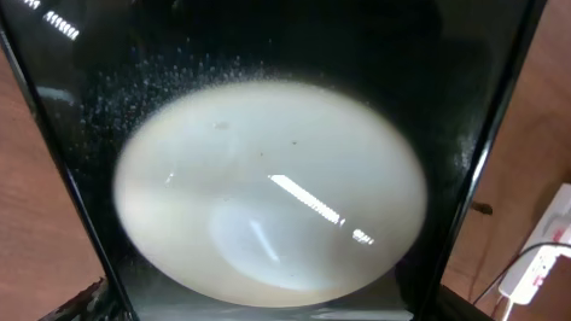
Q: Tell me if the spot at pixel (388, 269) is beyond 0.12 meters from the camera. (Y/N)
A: N.
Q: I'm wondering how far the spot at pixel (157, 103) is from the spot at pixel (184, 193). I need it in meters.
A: ~0.018 meters.
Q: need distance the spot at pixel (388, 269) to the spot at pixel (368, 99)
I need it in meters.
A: ~0.039 meters.
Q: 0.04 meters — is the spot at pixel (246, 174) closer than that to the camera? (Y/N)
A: N.
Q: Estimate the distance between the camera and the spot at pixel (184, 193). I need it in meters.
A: ~0.071 meters.
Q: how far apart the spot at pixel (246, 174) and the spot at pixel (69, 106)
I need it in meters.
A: ~0.031 meters.
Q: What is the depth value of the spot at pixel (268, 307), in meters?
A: ~0.088 meters.
